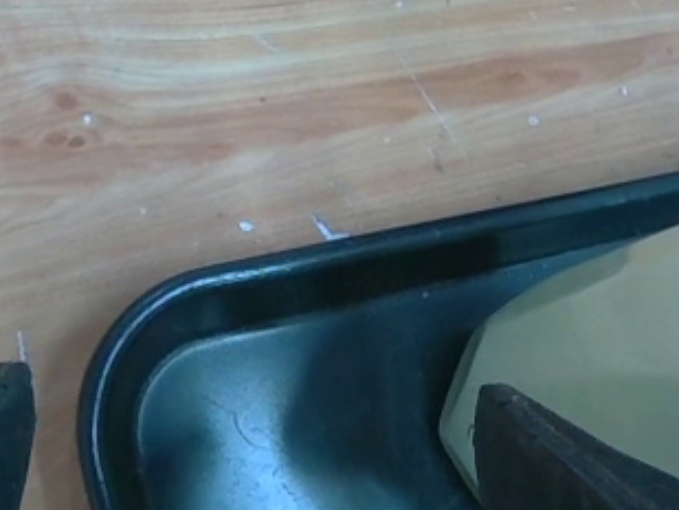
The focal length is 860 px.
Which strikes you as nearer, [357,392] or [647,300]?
[647,300]

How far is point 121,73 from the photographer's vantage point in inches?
9.10

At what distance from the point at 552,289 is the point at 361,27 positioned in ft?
0.340

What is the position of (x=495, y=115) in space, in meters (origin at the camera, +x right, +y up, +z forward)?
(0.048, 0.043, 0.276)

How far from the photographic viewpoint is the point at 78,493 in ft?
0.670

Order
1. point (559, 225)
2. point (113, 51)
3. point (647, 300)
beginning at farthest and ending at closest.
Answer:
1. point (559, 225)
2. point (113, 51)
3. point (647, 300)

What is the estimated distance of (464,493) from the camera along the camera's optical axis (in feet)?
0.800

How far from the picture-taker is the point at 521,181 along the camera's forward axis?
27.5 cm

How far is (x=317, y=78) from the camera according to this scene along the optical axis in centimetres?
25.4

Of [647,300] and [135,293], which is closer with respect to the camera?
[647,300]

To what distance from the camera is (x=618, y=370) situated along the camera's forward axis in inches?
6.46

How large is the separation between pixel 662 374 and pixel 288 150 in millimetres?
127

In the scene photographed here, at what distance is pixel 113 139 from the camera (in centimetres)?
22.6

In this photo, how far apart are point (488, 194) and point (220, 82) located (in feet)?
0.291

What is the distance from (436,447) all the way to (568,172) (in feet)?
0.328

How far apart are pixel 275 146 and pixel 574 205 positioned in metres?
0.086

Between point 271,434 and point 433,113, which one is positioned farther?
point 433,113

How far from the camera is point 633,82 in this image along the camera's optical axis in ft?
0.988

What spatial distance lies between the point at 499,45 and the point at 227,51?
9.1cm

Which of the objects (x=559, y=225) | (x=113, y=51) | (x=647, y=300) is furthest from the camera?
(x=559, y=225)

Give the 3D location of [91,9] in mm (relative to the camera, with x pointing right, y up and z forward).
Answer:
(-68, 67, 231)

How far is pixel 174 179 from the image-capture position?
0.231m

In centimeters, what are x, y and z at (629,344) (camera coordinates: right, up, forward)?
(5.3, -1.6, 16.3)
